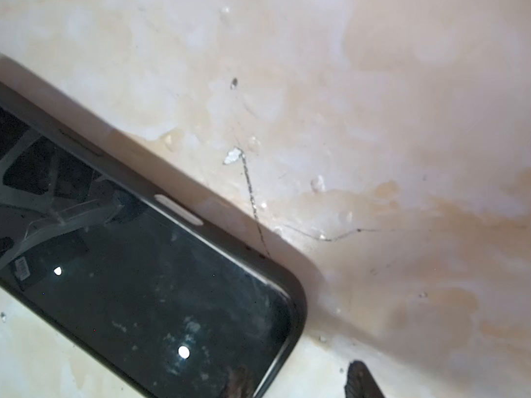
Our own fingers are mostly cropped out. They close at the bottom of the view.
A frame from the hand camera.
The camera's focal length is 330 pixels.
Query: Quick one: lateral offset from the jaws to the phone at pixel x=159, y=293?
Result: left: 0.047 m
Query: vertical offset, wrist-cam image, gripper line to the phone at pixel x=159, y=293
Result: up: 0.007 m
Query: If we only count the gripper's forward direction, how far is the phone at pixel x=159, y=293 from the fingertips?
Result: 0.027 m
